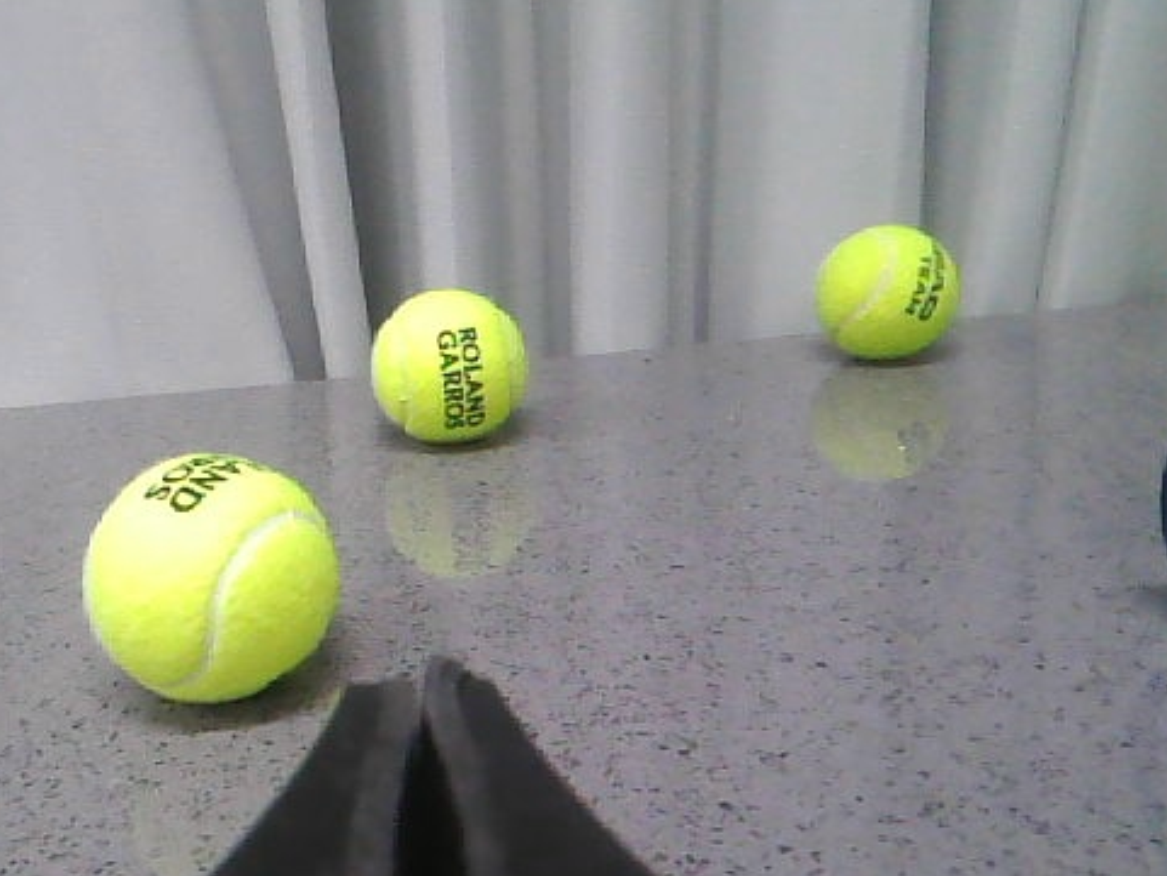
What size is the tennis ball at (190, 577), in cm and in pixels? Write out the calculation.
Physical span ≈ 6.8 cm
Edge pixels: (83, 577), (338, 577)
Span in the image = 338 - 83 = 255 px
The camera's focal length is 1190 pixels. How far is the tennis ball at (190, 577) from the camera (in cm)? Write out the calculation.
Depth = focal length × physical span / span in the image = 1190 × 6.8 / 255 = 31.7 cm
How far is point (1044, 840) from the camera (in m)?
0.251
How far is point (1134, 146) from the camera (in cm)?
64.5
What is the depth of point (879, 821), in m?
0.261
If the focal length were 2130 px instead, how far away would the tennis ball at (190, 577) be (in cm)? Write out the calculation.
Depth = focal length × physical span / span in the image = 2130 × 6.8 / 255 = 56.8 cm
